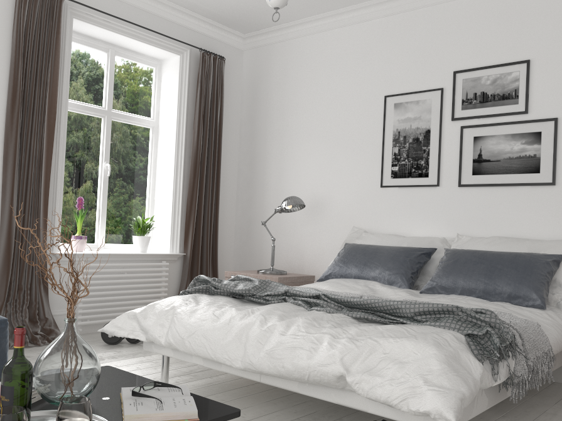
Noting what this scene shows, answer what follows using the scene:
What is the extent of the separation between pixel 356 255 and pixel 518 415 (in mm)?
1704

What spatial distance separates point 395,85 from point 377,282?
1.83 meters

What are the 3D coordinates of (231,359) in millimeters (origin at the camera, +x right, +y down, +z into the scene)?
(-235, 706, 2635)

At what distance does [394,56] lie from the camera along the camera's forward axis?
4.88 m

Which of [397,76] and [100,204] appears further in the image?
[100,204]

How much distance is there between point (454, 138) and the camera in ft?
14.7

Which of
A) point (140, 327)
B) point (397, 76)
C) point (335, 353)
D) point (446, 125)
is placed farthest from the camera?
point (397, 76)

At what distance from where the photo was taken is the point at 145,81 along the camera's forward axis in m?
5.59

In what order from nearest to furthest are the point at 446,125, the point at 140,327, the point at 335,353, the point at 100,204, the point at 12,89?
the point at 335,353 → the point at 140,327 → the point at 12,89 → the point at 446,125 → the point at 100,204

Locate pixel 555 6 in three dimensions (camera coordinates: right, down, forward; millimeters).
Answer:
(1996, -1484, 4033)

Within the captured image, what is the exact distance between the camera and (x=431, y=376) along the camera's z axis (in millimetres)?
2006

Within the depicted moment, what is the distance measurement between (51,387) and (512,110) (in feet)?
12.1

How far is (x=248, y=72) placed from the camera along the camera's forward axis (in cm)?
604

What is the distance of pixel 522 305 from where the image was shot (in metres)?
3.38

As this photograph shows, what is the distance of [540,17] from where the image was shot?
13.4 ft

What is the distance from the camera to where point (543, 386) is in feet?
11.8

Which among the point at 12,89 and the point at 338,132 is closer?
the point at 12,89

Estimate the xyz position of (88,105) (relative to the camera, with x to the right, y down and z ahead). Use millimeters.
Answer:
(-1735, -946, 5091)

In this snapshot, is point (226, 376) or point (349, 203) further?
point (349, 203)

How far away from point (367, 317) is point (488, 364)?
63 centimetres

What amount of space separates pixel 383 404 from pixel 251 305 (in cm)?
105

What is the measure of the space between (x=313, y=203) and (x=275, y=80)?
139cm

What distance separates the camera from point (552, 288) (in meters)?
3.53
